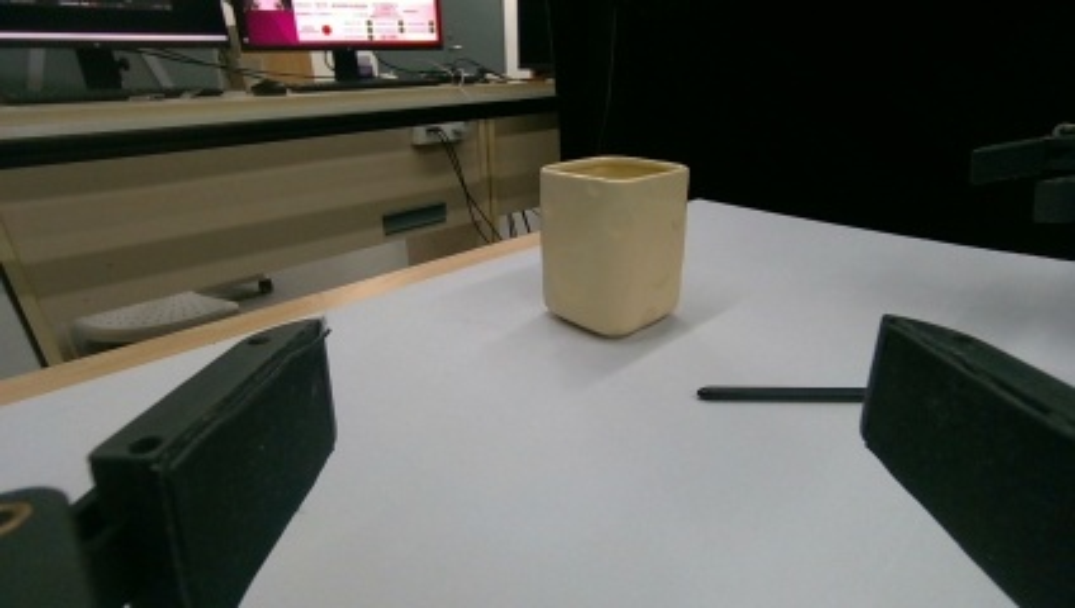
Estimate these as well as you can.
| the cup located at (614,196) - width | 9.8 centimeters |
